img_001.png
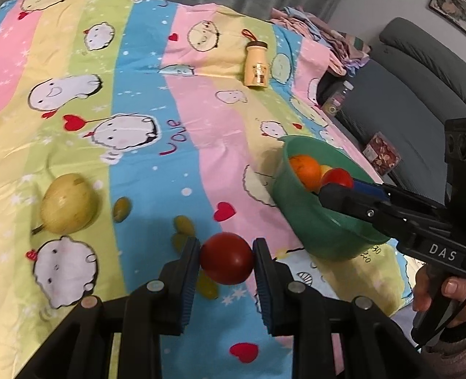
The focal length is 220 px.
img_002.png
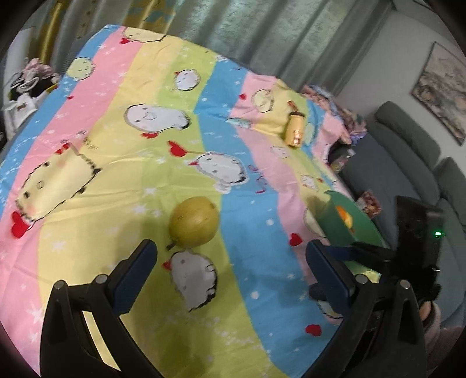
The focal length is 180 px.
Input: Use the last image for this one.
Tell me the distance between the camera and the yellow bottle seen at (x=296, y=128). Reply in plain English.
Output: The yellow bottle seen at (x=296, y=128) appears at a camera distance of 62.3 cm.
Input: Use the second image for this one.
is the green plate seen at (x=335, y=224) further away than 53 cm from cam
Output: no
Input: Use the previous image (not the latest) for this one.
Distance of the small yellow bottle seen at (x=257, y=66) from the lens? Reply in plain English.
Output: The z-distance from the camera to the small yellow bottle seen at (x=257, y=66) is 55.1 cm.
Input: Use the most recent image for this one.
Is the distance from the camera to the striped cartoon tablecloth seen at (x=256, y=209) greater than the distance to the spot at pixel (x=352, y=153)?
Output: no
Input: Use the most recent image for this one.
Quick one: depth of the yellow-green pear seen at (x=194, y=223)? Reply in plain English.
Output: The yellow-green pear seen at (x=194, y=223) lies at roughly 18.6 cm from the camera.
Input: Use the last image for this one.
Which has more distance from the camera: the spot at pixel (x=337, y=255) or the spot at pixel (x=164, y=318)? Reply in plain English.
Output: As for the spot at pixel (x=164, y=318) and the spot at pixel (x=337, y=255), the farther away is the spot at pixel (x=337, y=255).
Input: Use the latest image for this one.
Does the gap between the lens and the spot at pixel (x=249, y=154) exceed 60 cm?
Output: no
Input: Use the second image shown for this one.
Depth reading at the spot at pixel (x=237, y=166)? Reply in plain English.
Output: The spot at pixel (x=237, y=166) is at a depth of 36.0 cm.
